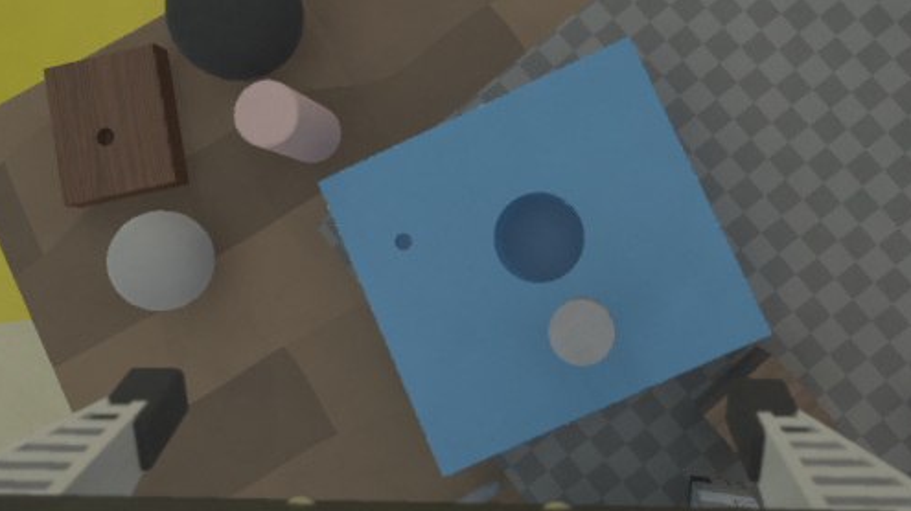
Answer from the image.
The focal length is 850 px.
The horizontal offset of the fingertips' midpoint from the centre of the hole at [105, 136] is 20.8 cm.
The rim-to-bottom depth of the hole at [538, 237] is 3.1 cm.
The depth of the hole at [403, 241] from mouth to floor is 0.5 cm.
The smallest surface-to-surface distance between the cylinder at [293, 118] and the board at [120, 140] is 4.8 cm.
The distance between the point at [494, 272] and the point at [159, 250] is 13.7 cm.
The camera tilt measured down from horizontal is 80 degrees.
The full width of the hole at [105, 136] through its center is 0.8 cm.
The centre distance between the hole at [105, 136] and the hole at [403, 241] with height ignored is 15.0 cm.
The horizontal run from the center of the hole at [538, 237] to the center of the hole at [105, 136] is 20.1 cm.
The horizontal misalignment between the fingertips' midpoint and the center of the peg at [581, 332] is 2.1 cm.
